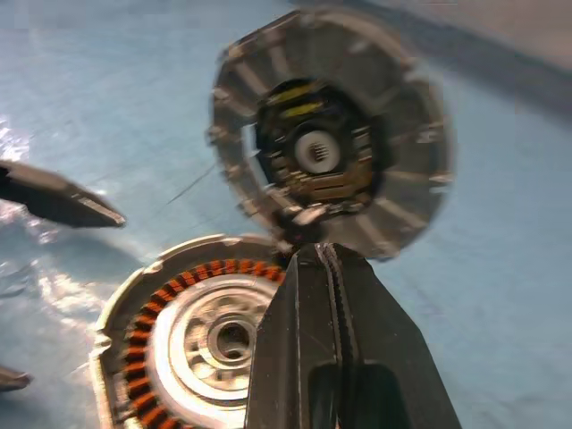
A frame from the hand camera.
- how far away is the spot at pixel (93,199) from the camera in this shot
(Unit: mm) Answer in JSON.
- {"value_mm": 180}
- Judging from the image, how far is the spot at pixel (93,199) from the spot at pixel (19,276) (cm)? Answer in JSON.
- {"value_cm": 5.5}
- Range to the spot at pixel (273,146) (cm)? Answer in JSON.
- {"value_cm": 14.4}
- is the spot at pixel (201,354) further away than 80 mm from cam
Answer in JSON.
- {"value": true}
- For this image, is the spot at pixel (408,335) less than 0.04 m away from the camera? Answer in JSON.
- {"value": false}
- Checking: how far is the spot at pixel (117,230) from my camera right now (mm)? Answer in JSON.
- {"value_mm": 207}
